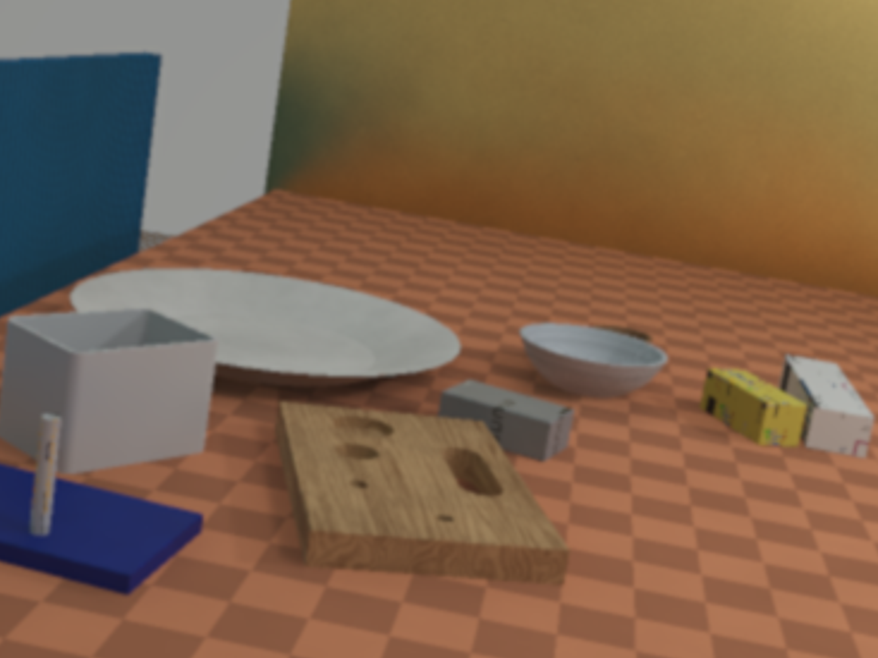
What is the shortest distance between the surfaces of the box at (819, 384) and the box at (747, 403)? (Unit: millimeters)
6 millimeters
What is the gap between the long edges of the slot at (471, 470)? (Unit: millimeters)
21 millimeters
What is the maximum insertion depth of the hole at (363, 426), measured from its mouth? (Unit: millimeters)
6 millimeters
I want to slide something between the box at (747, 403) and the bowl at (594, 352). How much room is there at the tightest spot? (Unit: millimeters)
27 millimeters
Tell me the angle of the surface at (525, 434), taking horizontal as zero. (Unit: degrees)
90 deg
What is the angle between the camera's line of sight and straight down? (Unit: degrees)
77 deg
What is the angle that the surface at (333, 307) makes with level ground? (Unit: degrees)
21 deg
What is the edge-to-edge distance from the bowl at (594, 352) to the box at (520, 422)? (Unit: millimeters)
86 millimeters
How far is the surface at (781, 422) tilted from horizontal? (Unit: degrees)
90 deg
